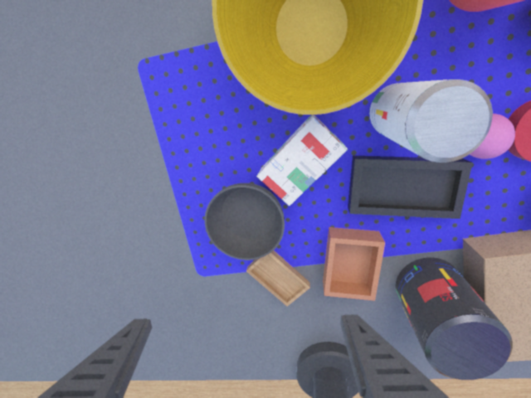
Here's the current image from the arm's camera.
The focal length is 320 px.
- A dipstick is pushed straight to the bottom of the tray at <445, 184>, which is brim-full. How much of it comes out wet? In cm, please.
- 1 cm
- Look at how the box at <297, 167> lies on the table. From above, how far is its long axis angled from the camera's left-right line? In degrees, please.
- 48°
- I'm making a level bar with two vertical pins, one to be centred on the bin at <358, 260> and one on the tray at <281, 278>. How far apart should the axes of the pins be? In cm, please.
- 9 cm
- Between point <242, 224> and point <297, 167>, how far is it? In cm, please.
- 11 cm
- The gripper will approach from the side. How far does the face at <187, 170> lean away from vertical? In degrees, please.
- 90°
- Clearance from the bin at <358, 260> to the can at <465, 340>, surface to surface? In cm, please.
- 3 cm
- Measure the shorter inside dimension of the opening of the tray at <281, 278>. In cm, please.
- 3 cm
